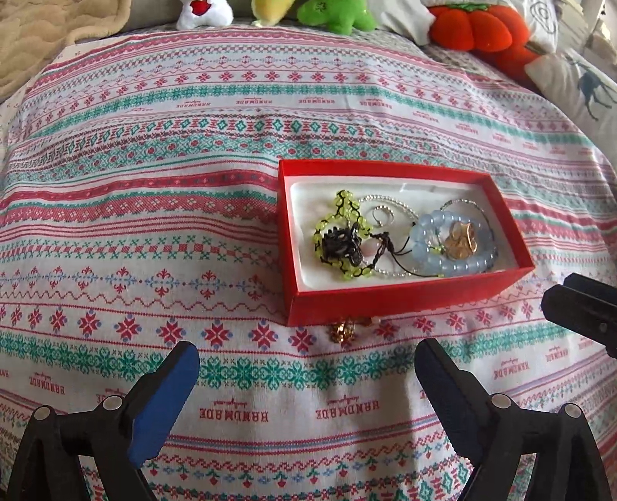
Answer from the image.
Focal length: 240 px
Question: At what distance from the camera does the spot at pixel (198,160) appear?
Answer: approximately 21.9 centimetres

Question: Given the spot at pixel (333,236) and the spot at pixel (240,231), return the one closer to the camera.
Answer: the spot at pixel (333,236)

Question: How far would I have to move to get from the spot at pixel (256,369) to the spot at pixel (333,236) in a straight line?
Answer: approximately 9.0 centimetres

